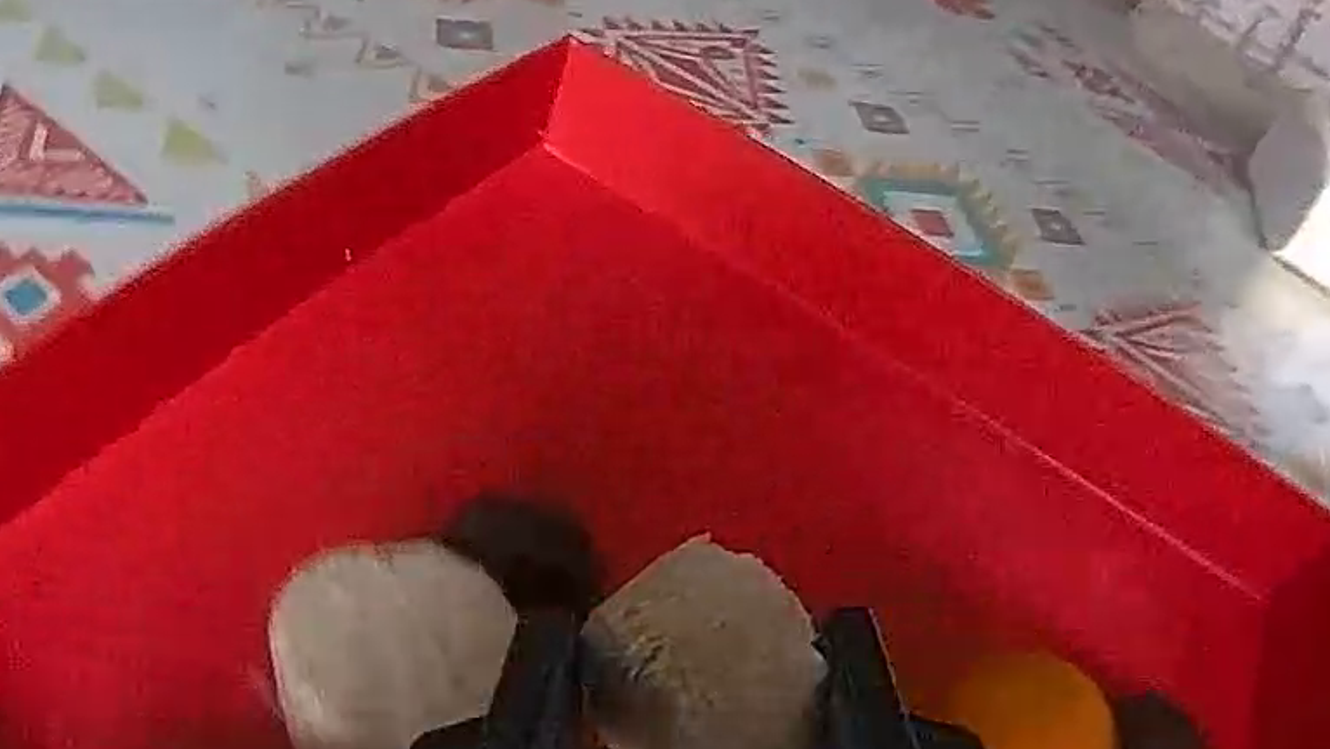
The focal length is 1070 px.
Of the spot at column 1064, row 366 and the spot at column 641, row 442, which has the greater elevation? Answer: The spot at column 1064, row 366
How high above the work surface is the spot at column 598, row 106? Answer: Roughly 2.2 centimeters
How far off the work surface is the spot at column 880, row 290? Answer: Roughly 1.9 centimeters
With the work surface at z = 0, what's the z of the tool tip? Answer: Roughly 4.8 centimeters
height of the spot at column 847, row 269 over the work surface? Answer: Roughly 1.9 centimeters
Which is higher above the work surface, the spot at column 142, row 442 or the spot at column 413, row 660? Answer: The spot at column 413, row 660
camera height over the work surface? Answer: Roughly 15.8 centimeters
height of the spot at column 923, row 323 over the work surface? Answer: Roughly 1.8 centimeters
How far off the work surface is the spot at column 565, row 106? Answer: Roughly 1.7 centimeters
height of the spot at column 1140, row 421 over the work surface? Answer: Roughly 2.7 centimeters
